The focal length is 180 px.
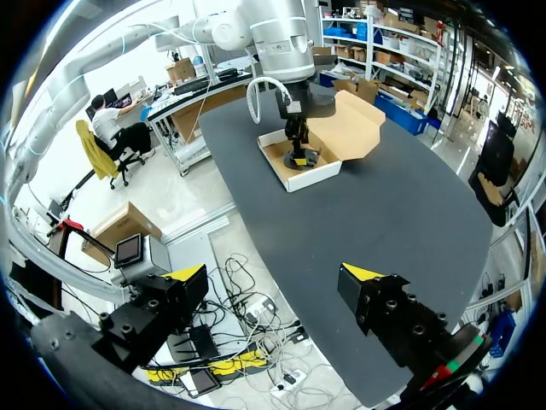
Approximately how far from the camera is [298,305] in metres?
0.27

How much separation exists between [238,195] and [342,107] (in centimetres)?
38.5

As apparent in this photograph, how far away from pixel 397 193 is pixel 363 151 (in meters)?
0.14

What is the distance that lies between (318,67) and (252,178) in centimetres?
244.3

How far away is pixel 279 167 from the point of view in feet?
1.51

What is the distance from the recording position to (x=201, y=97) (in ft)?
3.96

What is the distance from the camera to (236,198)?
1.371 ft

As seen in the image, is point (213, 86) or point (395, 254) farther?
point (213, 86)

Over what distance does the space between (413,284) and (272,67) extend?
479 mm

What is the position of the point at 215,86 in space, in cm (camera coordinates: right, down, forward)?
(-49.5, -98.7, 120.6)

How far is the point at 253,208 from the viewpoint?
39.5 cm

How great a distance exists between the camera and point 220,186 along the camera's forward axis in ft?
4.85

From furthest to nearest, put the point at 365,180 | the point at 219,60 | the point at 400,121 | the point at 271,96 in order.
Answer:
the point at 219,60
the point at 400,121
the point at 271,96
the point at 365,180

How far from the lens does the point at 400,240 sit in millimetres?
308

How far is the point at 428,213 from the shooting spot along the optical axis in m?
0.33

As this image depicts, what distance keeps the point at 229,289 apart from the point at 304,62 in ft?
3.53

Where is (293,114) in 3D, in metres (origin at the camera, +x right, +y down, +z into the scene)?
(0.038, -0.181, 0.327)

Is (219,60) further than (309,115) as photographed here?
Yes

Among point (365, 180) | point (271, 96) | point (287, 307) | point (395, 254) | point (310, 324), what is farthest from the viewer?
point (287, 307)

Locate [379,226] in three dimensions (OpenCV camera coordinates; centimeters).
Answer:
(22.1, 4.5, 33.4)

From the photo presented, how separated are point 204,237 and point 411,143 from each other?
1246 mm

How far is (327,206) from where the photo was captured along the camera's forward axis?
0.38 metres

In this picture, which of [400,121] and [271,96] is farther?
[400,121]
